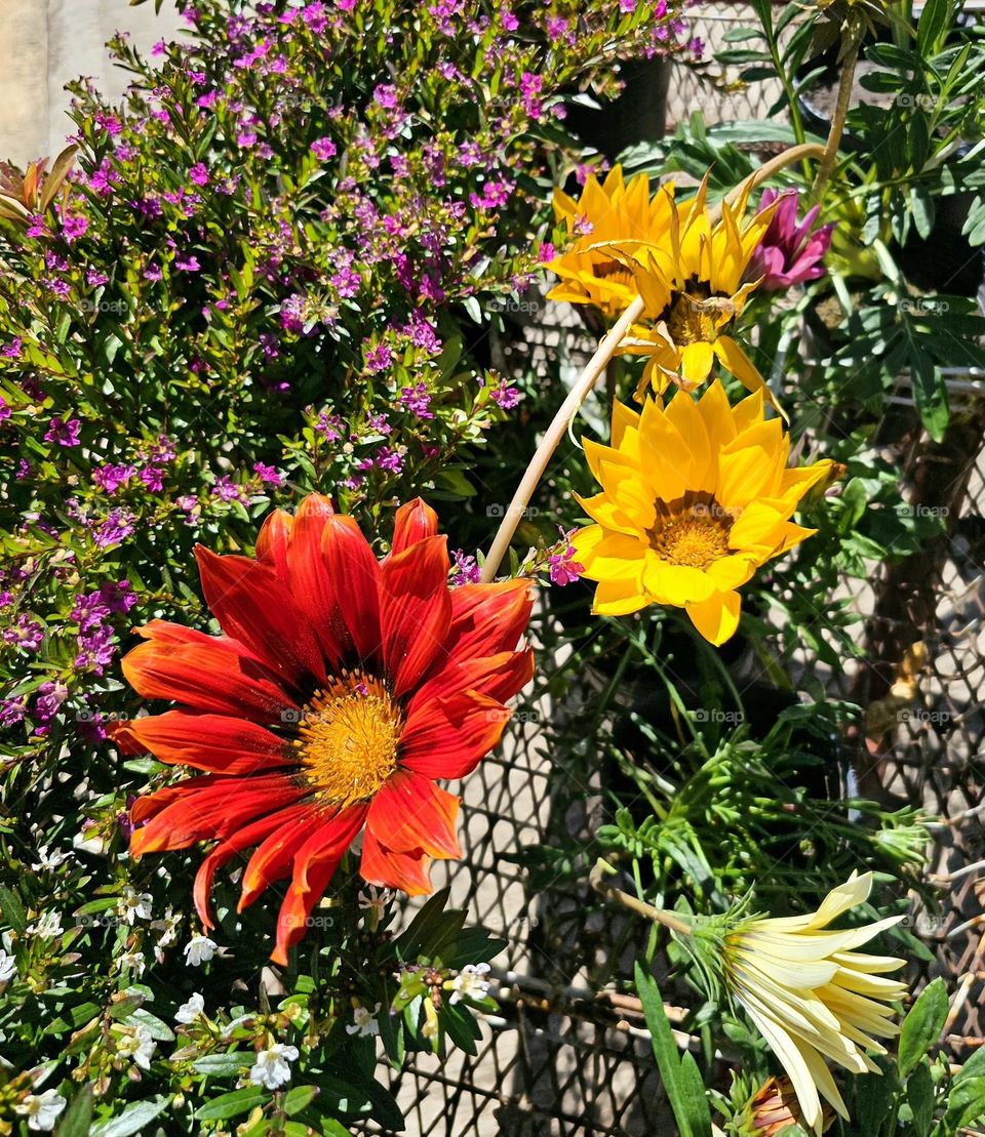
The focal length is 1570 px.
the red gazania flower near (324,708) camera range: 30.2 cm.
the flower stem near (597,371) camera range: 28.6 cm.
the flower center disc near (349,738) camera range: 30.2 cm.
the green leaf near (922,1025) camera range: 30.9 cm.
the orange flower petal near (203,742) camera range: 28.0 cm.
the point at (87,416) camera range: 32.4 cm.
